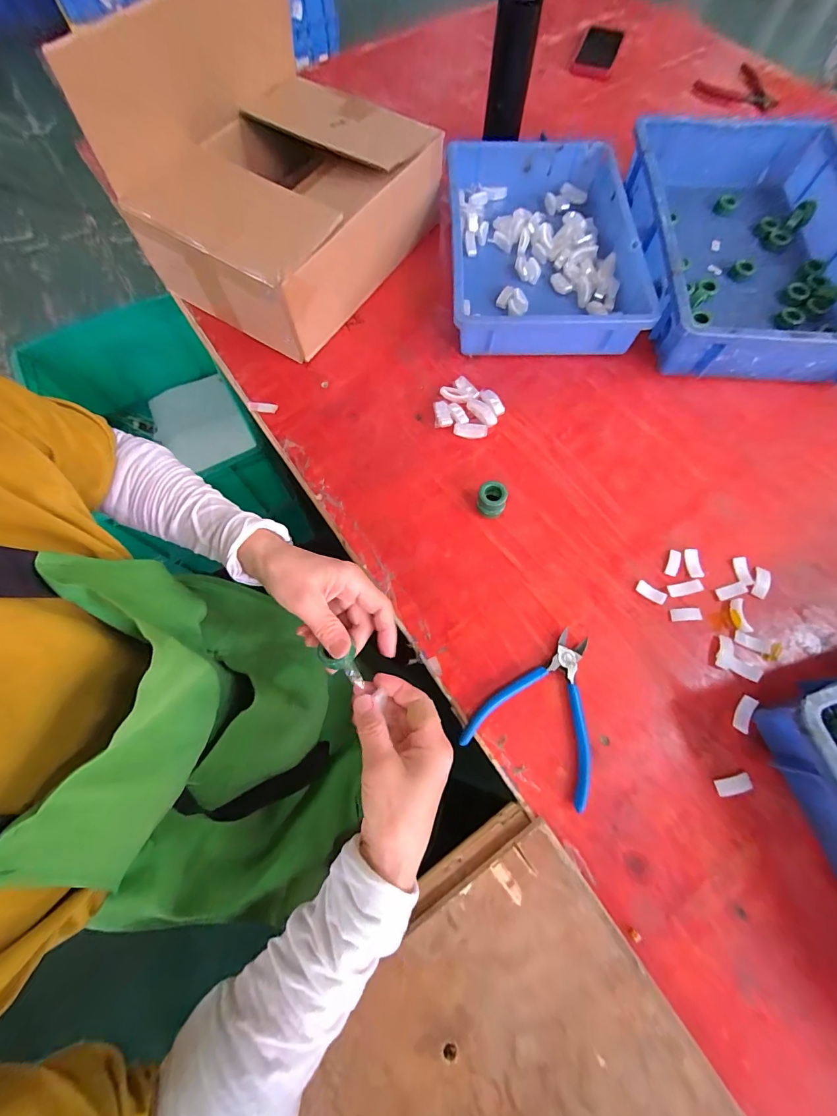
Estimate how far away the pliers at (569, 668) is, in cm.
37.7
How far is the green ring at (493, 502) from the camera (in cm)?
44.3
